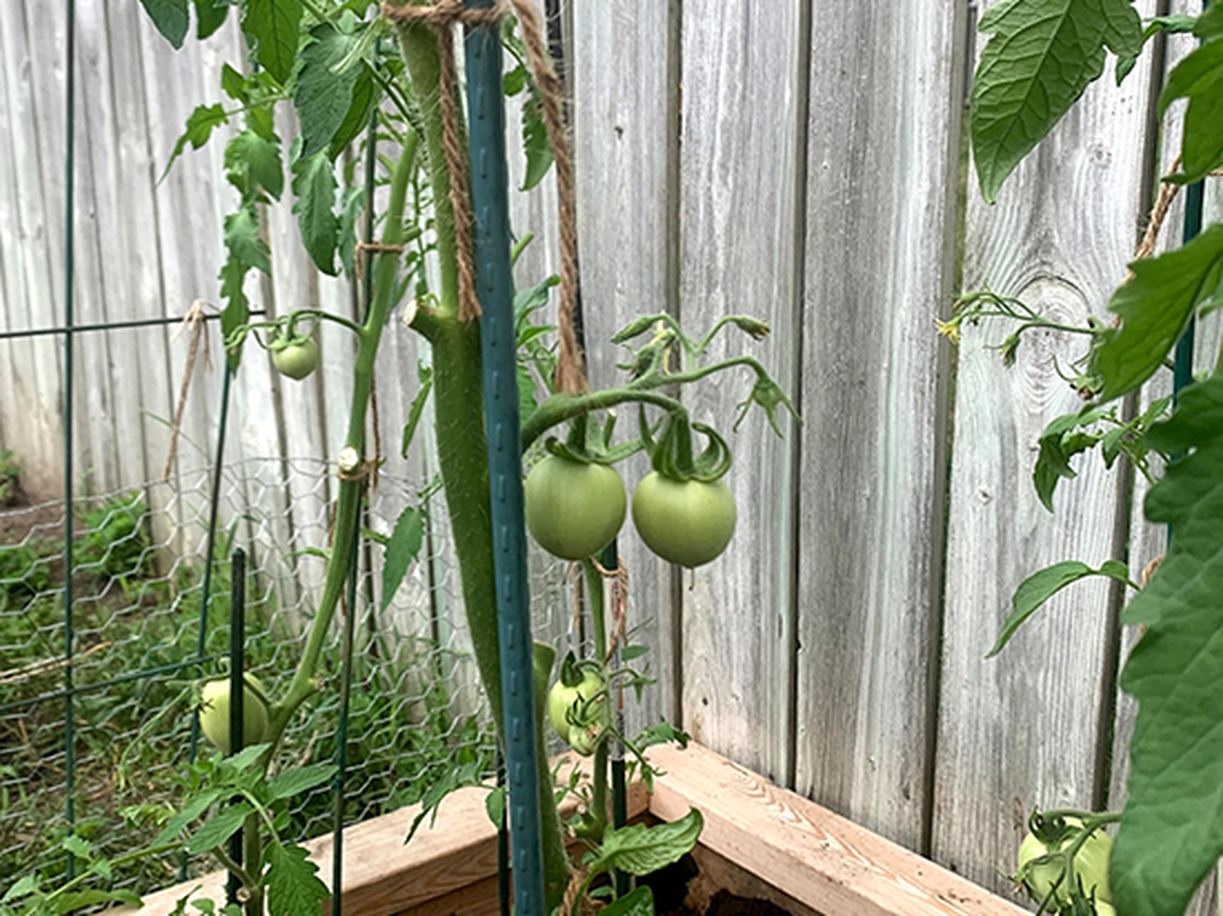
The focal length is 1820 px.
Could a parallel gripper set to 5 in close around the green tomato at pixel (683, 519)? yes
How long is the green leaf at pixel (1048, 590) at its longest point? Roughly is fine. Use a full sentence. The maximum extent of the green leaf at pixel (1048, 590) is roughly 3 in.
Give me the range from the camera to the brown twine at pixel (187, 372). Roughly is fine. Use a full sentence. The camera sees the brown twine at pixel (187, 372) at a depth of 52 in.
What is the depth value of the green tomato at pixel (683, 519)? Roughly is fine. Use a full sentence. Measured from the camera, the green tomato at pixel (683, 519) is 36 in away.
